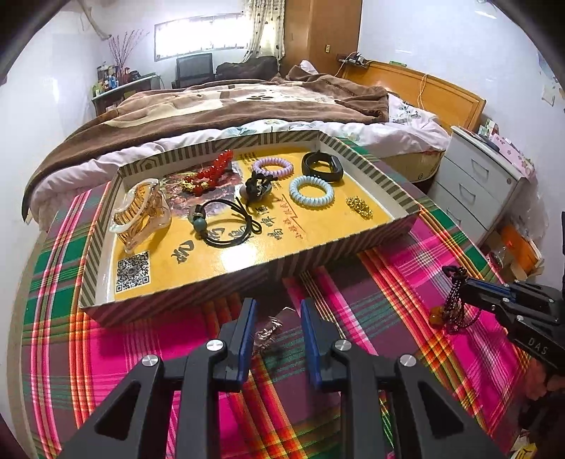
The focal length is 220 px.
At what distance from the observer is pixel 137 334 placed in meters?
0.13

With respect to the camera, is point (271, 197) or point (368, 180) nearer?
point (271, 197)

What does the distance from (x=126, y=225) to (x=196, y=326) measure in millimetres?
106

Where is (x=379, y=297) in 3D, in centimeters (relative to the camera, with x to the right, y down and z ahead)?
(8.3, 4.2, 16.7)

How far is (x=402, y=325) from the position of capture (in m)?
0.15

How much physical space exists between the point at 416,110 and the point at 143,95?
190.2 centimetres

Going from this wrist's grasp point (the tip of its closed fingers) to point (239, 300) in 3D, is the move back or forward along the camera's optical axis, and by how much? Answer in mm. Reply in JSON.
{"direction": "forward", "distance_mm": 29}

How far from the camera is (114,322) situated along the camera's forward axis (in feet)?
0.41

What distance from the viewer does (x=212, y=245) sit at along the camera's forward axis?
0.19 meters

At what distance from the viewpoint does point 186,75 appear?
1721 millimetres

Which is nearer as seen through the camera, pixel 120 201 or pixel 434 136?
pixel 120 201

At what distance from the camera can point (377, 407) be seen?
1.79 inches

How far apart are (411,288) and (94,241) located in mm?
299

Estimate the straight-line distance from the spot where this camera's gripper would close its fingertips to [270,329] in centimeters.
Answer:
2.7

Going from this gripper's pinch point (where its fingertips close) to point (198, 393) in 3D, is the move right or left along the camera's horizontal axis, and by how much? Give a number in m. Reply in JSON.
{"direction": "left", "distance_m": 0.025}

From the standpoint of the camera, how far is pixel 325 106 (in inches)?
34.16

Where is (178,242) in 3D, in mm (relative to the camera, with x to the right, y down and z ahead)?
(-96, -4, 189)

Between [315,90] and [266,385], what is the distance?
1740 millimetres

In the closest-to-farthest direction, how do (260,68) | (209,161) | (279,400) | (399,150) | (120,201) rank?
(279,400), (120,201), (209,161), (399,150), (260,68)

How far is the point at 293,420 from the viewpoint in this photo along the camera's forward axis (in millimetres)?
104

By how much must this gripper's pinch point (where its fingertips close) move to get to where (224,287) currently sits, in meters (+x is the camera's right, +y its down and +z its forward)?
(-0.039, -0.007, 0.014)

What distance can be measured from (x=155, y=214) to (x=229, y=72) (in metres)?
2.42

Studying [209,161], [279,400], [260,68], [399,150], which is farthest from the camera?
[260,68]

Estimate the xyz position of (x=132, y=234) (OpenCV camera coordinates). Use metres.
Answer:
(-0.134, -0.011, 0.164)

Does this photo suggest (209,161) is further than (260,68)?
No

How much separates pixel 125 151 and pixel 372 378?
0.69 metres

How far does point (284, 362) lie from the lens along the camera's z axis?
0.429 feet
